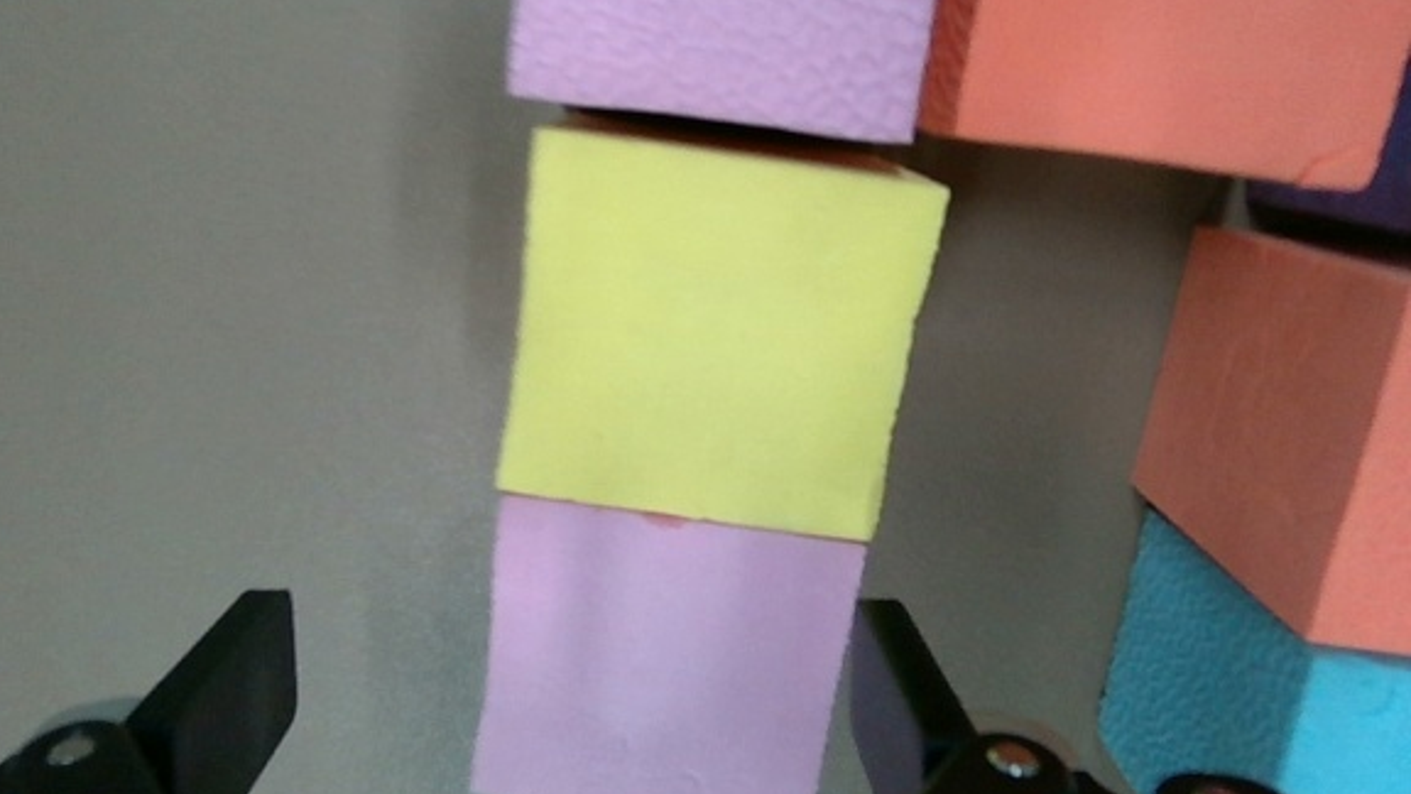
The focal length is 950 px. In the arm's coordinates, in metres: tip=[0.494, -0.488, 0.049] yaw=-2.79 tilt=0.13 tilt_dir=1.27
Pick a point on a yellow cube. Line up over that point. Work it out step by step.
Yellow cube: pixel (714, 329)
Spot straight below the gripper: (575, 648)
Gap right in the image ≈ 0.024 m
Gap up in the image ≈ 0.057 m
Image right, in the arm's axes = (cos(yaw), sin(yaw)) = (cos(-2.79), sin(-2.79)) = (-0.939, -0.344)
Image up, in the arm's axes = (-sin(yaw), cos(yaw)) = (0.344, -0.939)
Move = gap right × image right + gap up × image up = 0.024 × (-0.939, -0.344) + 0.057 × (0.344, -0.939) = (-0.003, -0.062) m
Target = tip + move = (0.494, -0.488) + (-0.003, -0.062) = (0.491, -0.550) m
Length of the move = √((-0.003)² + (-0.062)²) = 0.062 m
Lined up before the move (within 0.02 m)? 0.062 ≥ 0.02, so no
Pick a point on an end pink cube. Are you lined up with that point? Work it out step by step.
End pink cube: pixel (665, 675)
Spot straight below the gripper: (575, 648)
Gap right in the image ≈ 0.016 m
Gap up in the image ≈ -0.004 m
Image right, in the arm's axes = (cos(yaw), sin(yaw)) = (cos(-2.79), sin(-2.79)) = (-0.939, -0.344)
Image up, in the arm's axes = (-sin(yaw), cos(yaw)) = (0.344, -0.939)
Move = gap right × image right + gap up × image up = 0.016 × (-0.939, -0.344) + (-0.004) × (0.344, -0.939) = (-0.016, -0.002) m
Target = tip + move = (0.494, -0.488) + (-0.016, -0.002) = (0.478, -0.490) m
Length of the move = √((-0.016)² + (-0.002)²) = 0.016 m
Lined up (within 0.02 m)? 0.016 < 0.02, so yes
